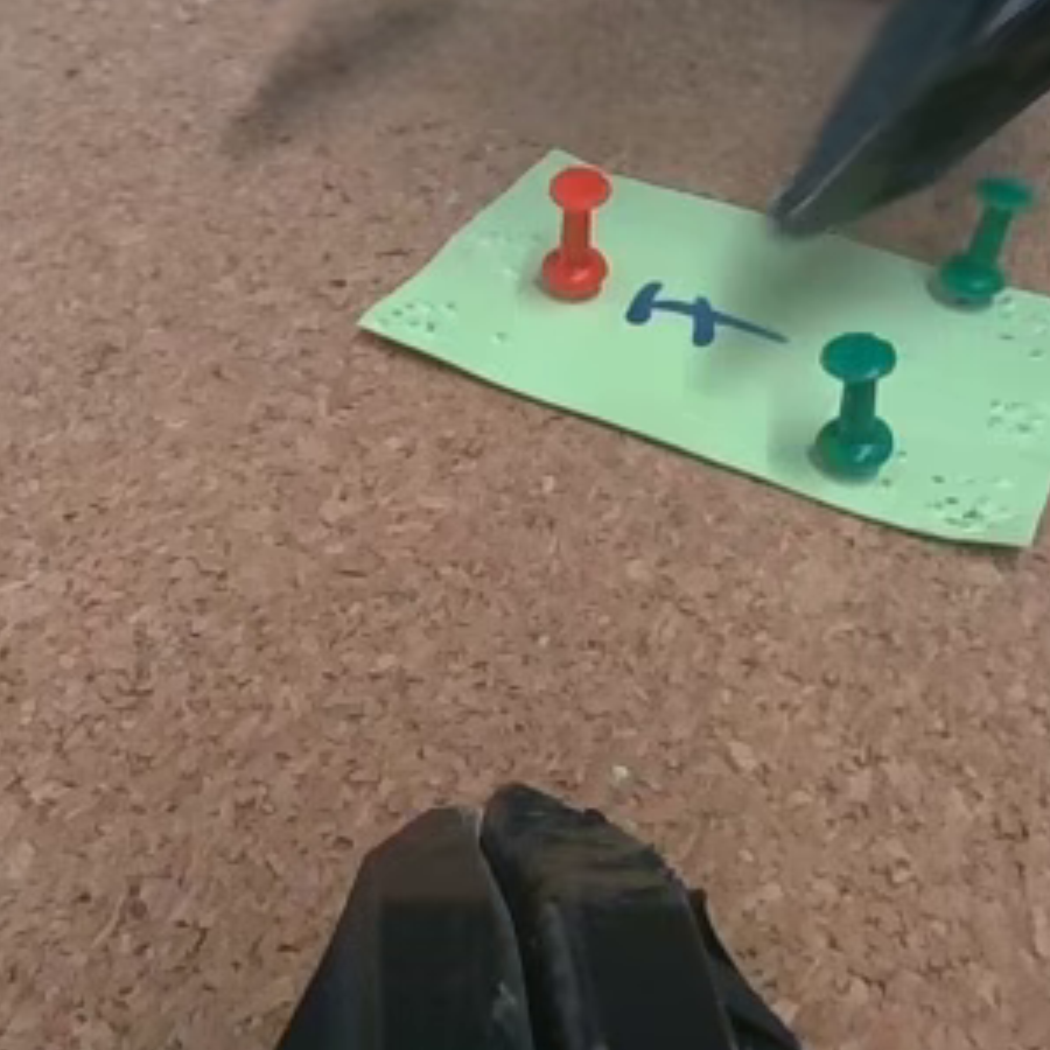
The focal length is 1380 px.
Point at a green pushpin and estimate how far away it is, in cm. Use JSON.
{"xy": [971, 278], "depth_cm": 15.9}
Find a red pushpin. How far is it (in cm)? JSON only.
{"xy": [572, 271], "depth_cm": 16.0}
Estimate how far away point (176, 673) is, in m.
0.12
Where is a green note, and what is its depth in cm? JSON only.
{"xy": [985, 393], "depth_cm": 14.8}
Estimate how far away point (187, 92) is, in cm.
19.9
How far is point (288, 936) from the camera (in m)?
0.10
